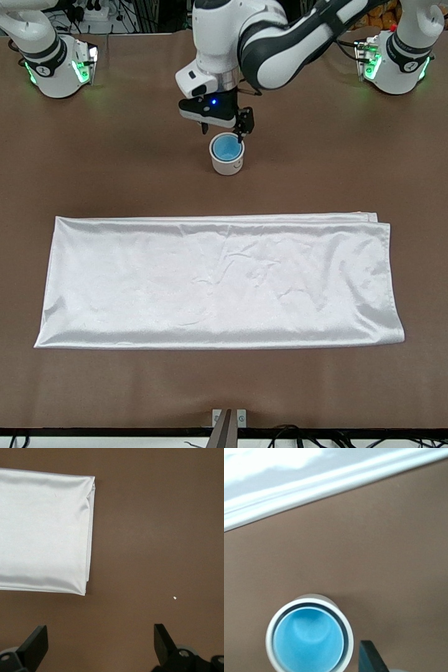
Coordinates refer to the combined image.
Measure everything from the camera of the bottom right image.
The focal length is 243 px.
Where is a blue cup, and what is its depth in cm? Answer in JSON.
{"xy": [308, 646], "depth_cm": 32.7}
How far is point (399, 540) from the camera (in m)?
0.334
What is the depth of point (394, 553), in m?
0.334
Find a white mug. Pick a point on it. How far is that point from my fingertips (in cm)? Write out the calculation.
Where the fingertips would meet: pixel (288, 651), depth: about 16.4 cm
White mug: pixel (275, 656), depth: about 26.4 cm
Forward = object depth - fingertip depth = 26.4 - 16.4 = 10.0 cm
Right of the fingertips: about -2.1 cm
Down from the fingertips: about 4.4 cm
Total distance = sqrt(forward^2 + right^2 + down^2) = sqrt(10.0^2 + (-2.1)^2 + 4.4^2) = 11.1 cm
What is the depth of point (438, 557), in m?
0.329
